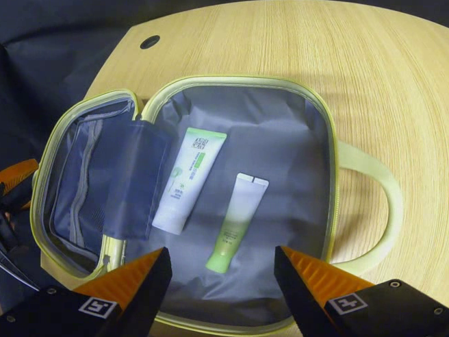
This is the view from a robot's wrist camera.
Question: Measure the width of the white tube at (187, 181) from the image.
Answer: Somewhere near 4.2cm.

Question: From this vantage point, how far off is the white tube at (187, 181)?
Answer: Maybe 25.7cm.

